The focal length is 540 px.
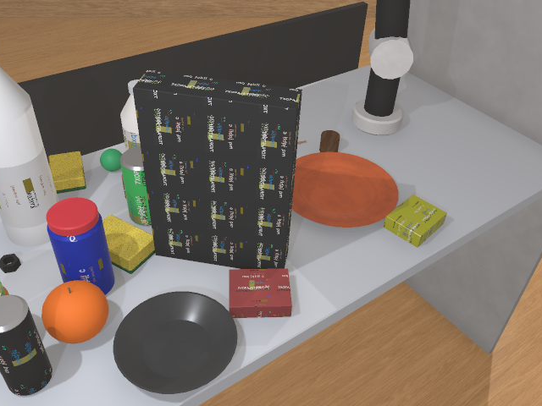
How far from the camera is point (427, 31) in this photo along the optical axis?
1.293m

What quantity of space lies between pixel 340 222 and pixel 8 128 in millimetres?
522

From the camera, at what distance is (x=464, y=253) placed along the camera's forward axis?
145.1 cm

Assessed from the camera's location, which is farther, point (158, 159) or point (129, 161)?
point (129, 161)

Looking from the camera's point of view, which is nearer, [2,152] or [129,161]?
[2,152]

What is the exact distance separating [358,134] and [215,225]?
1.581 ft

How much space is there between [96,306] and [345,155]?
57.0 centimetres

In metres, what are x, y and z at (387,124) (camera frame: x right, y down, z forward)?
(0.245, -0.165, 1.133)

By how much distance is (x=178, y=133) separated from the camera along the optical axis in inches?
27.53

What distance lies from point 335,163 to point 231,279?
1.211ft

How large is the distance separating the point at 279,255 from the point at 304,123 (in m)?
0.448

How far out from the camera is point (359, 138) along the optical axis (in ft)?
3.745

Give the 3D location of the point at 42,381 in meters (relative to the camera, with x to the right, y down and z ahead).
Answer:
(-0.279, 0.218, 0.667)

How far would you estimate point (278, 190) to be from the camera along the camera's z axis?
0.730 m

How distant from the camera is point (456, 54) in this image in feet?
4.098

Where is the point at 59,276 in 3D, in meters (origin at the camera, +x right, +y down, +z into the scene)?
(-0.317, 0.110, 0.818)

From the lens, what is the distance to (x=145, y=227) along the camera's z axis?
0.907m

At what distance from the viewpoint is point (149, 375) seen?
2.258 feet

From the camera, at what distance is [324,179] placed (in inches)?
40.16

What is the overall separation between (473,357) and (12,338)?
1.275 meters
